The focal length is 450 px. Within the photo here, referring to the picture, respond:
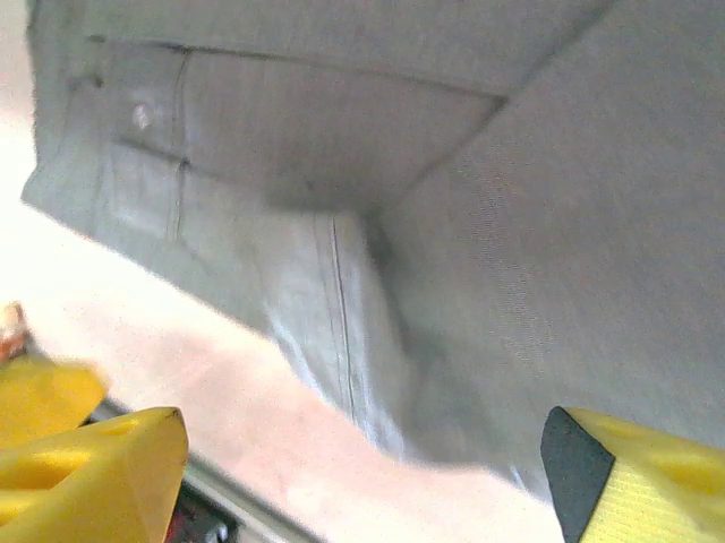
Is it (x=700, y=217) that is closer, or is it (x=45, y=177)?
(x=700, y=217)

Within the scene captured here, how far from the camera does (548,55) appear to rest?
0.16 metres

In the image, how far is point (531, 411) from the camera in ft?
0.66

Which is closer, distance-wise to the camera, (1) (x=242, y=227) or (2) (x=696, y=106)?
(2) (x=696, y=106)

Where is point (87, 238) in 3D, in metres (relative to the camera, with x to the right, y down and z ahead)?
(-0.200, -0.025, 0.323)

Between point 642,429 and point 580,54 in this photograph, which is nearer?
point 642,429

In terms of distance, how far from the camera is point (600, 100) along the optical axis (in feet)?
0.52

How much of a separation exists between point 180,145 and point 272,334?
0.393ft

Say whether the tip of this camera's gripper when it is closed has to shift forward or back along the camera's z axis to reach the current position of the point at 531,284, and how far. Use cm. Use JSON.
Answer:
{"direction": "forward", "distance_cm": 9.1}

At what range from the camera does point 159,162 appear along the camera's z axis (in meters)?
0.27

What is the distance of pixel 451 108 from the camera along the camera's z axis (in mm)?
180

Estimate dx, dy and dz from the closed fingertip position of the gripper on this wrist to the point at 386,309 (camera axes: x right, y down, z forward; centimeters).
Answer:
(1.1, -1.6, 11.4)

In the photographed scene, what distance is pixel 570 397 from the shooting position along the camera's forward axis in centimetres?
19.2

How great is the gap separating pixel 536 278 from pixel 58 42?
1.035 ft

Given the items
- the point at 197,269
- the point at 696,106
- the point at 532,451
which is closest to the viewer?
the point at 696,106

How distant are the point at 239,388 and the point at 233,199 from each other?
131 millimetres

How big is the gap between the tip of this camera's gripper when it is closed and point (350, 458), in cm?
19.8

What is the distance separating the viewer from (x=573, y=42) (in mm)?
156

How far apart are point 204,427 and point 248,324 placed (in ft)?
0.38

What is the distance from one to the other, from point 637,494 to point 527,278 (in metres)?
0.13

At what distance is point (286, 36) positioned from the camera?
20.5cm

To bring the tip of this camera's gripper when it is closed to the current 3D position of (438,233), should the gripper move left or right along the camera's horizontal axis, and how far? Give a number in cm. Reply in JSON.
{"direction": "right", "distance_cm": 3.3}

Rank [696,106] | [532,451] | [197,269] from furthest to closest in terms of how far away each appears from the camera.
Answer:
1. [197,269]
2. [532,451]
3. [696,106]

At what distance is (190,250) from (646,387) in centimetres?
24.6

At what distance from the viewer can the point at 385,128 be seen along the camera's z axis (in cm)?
19.4

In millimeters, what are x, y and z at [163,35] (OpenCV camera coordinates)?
(-107, -129, 240)

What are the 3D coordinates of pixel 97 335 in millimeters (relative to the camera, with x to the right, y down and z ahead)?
(-212, 52, 357)
